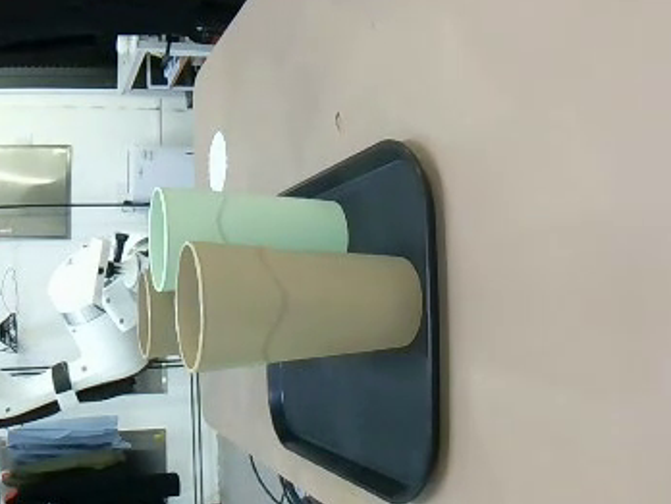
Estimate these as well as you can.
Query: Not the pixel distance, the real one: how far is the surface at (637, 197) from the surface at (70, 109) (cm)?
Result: About 442.8 centimetres apart.
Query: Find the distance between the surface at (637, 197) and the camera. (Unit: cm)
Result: The depth is 30.8 centimetres.
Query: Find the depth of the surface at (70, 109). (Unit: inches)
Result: Estimated at 166.9 inches.
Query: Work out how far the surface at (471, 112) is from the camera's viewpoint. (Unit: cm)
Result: 43.1 centimetres from the camera.
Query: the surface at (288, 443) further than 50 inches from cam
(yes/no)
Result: No
